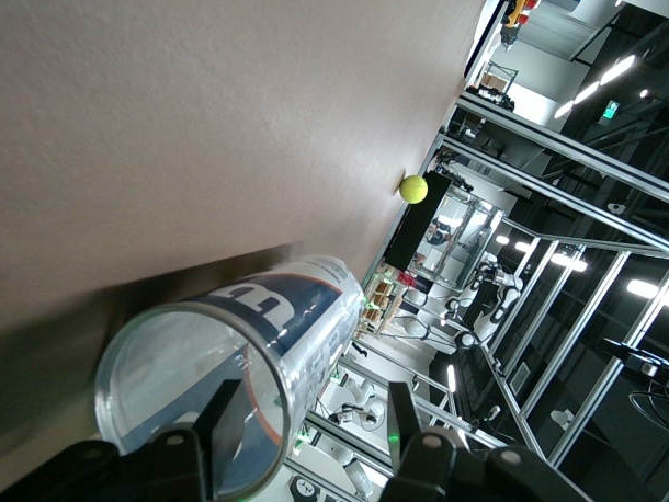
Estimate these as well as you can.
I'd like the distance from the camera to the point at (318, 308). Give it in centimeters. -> 19 centimeters.
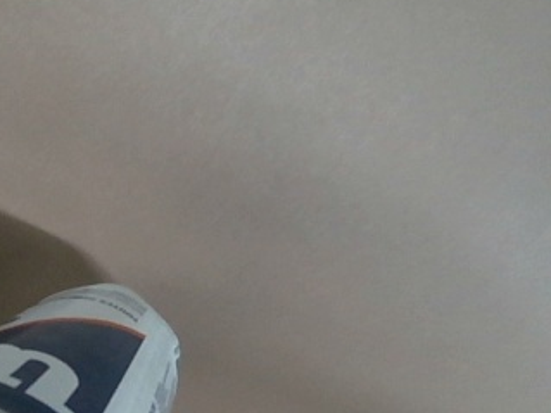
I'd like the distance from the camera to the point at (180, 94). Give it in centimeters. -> 31 centimeters.
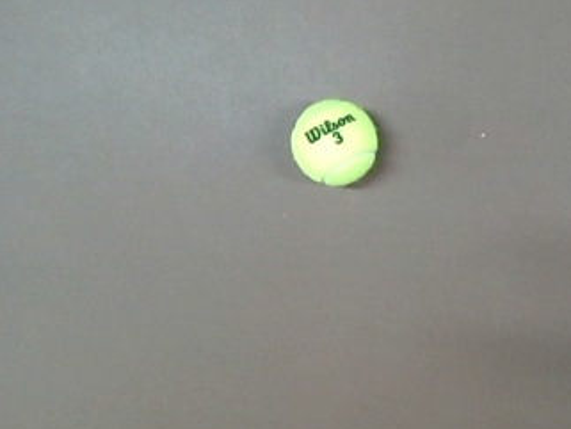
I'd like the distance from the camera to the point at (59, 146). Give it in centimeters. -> 65 centimeters.
